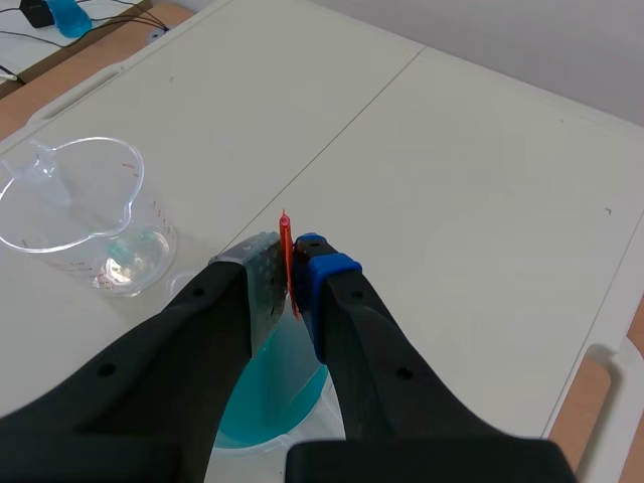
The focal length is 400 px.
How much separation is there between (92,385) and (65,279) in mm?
300

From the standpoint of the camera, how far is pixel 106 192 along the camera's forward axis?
29.4cm

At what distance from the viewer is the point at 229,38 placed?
46.1cm

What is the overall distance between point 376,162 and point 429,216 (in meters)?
0.072

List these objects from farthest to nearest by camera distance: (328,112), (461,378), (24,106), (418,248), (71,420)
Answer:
(24,106) → (328,112) → (418,248) → (461,378) → (71,420)

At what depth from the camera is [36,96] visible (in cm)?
75.9

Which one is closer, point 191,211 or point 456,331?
point 456,331

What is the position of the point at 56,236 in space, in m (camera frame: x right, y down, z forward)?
(-0.194, -0.002, 0.279)

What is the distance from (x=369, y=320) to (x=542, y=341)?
0.786ft

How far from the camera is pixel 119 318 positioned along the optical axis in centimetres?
28.8

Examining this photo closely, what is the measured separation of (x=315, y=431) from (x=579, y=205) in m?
0.272

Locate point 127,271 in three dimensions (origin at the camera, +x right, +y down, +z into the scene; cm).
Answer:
(-14.1, 2.3, 27.4)

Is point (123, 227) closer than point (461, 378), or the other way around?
point (123, 227)

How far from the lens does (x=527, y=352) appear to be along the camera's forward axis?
0.264 m

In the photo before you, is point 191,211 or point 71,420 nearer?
point 71,420

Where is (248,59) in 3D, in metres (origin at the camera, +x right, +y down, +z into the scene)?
(-0.090, -0.201, 0.439)

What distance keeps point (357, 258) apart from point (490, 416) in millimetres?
139

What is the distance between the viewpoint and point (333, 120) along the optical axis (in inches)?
15.18

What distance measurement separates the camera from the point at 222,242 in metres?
0.319

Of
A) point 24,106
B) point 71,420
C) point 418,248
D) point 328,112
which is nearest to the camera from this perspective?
point 71,420

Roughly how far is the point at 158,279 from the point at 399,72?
1.038ft

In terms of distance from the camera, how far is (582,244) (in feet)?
0.997

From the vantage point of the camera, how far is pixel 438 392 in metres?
0.061
